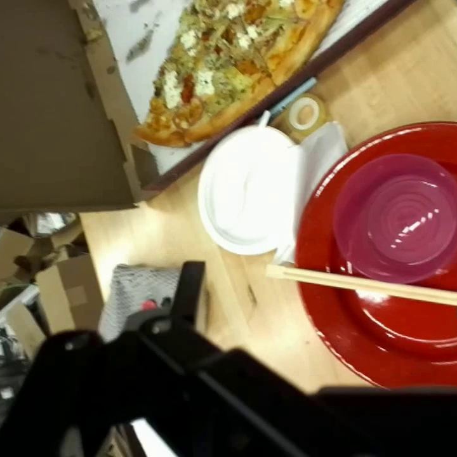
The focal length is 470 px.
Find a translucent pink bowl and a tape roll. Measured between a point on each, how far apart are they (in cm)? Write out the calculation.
Translucent pink bowl: pixel (400, 218), depth ≈ 46.2 cm
Tape roll: pixel (304, 114), depth ≈ 52.4 cm
Offset in the image plane ≈ 14.8 cm
Depth offset = 52.4 − 46.2 = 6.2 cm
Total distance = √(offset in the image plane² + depth offset²) = √(14.8² + 6.2²) = 16.0 cm
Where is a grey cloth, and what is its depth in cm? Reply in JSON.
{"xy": [137, 294], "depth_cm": 62.1}
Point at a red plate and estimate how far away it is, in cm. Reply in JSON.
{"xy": [413, 355], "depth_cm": 44.1}
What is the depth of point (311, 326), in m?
0.523
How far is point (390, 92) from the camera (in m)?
0.474
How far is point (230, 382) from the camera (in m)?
0.087
